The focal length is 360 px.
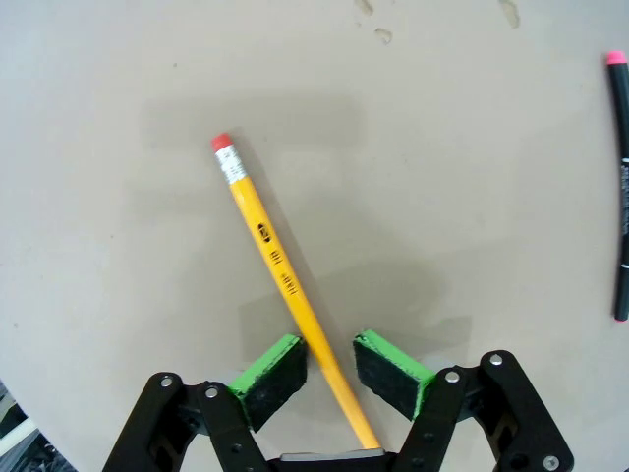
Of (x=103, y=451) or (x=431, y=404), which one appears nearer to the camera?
(x=431, y=404)

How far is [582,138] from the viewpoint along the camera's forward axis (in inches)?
4.54

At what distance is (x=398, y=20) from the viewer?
4.24 inches

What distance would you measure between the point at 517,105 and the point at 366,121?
0.061m

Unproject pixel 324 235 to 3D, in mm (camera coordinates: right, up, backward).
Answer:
(4, 2, -133)

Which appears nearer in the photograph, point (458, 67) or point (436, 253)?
point (458, 67)

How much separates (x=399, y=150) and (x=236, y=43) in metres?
0.071

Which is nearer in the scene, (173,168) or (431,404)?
(431,404)

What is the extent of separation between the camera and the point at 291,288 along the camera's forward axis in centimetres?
13.5

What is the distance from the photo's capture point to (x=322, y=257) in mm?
136

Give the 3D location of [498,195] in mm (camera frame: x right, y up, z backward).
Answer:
(72, 18, -125)

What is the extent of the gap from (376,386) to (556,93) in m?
0.138

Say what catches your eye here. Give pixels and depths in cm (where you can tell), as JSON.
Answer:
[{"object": "yellow pencil", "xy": [276, 264], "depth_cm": 13.2}, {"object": "black pen", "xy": [625, 188]}, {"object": "worktop", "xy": [472, 147], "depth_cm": 12.0}]

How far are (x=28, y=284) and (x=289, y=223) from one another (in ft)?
0.490

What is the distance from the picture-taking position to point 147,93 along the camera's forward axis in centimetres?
11.9

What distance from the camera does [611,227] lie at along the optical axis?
0.126 meters

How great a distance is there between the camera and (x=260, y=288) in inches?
5.54

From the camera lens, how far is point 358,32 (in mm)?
110
